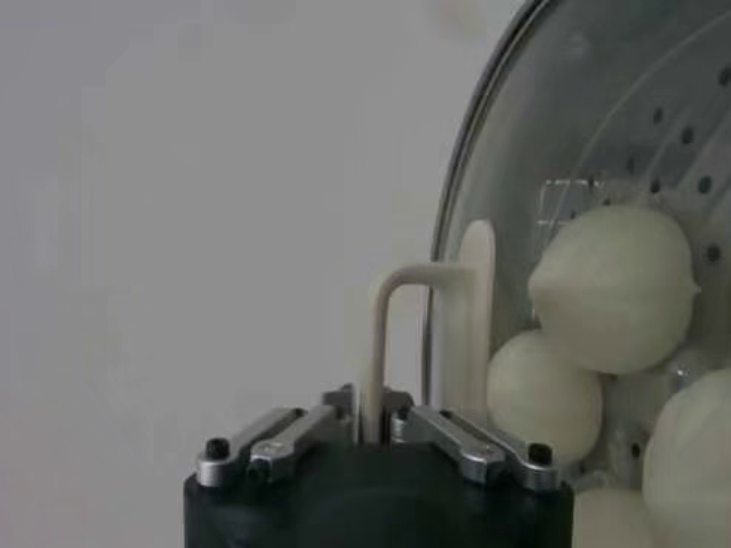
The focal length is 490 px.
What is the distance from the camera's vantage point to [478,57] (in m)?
0.522

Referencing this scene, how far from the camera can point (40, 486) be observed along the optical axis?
1.519 feet

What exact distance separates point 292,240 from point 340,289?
7.0cm

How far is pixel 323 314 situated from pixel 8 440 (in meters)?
0.334

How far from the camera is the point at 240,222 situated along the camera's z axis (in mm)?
491

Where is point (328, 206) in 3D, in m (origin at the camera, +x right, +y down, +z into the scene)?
(-0.039, -0.069, 0.503)

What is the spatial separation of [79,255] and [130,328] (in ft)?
0.290

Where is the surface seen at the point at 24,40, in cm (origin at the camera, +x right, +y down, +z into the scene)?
(-33.9, -23.1, 46.9)

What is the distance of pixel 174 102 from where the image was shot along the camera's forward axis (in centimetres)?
48.4

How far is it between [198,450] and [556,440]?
35.9 centimetres

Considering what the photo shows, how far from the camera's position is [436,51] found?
51.6cm

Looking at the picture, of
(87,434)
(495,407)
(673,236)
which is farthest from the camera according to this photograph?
(87,434)

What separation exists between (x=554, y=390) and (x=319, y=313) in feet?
0.921

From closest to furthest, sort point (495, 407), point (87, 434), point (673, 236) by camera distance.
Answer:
point (673, 236) → point (495, 407) → point (87, 434)

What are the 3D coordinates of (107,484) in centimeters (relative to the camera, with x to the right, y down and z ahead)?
(-25.4, 20.7, 46.9)

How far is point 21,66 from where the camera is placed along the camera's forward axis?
1.536 feet

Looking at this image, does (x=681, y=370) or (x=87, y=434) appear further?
(x=87, y=434)

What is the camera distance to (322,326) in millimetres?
500

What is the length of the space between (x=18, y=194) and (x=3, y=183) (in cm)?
1.8

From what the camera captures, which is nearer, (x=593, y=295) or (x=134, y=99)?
(x=593, y=295)

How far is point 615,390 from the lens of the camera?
9.98 inches

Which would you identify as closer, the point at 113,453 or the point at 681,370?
the point at 681,370

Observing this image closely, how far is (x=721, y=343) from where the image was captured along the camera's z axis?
7.91 inches
